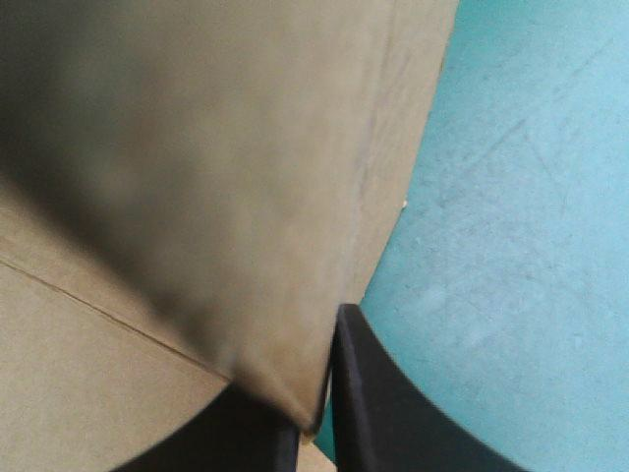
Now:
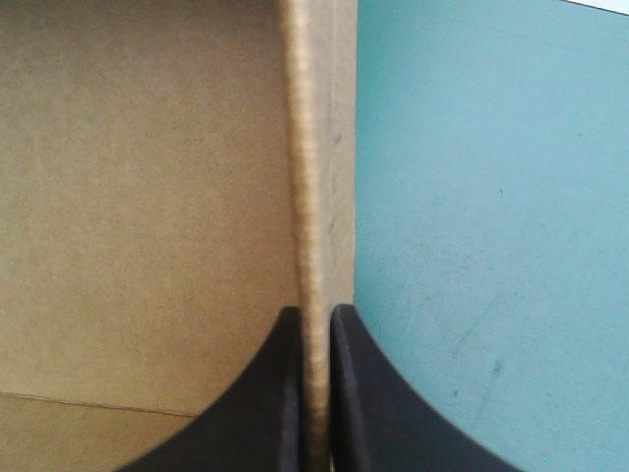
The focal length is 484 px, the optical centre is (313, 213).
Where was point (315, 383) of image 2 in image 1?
moved
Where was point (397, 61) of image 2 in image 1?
out of view
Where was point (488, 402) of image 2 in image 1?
out of view
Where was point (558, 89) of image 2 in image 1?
out of view
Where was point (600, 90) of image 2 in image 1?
out of view
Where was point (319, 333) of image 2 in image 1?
moved
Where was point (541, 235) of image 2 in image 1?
out of view
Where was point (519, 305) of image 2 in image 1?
out of view
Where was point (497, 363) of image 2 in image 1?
out of view
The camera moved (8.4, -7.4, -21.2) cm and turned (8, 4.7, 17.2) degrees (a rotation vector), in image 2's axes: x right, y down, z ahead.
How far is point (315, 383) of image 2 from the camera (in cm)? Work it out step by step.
In image 1: it moved, so can't triangulate
Depth by eye ~ 9.8 cm
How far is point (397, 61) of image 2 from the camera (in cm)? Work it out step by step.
In image 1: out of view, so can't triangulate
Depth by eye ~ 47.8 cm
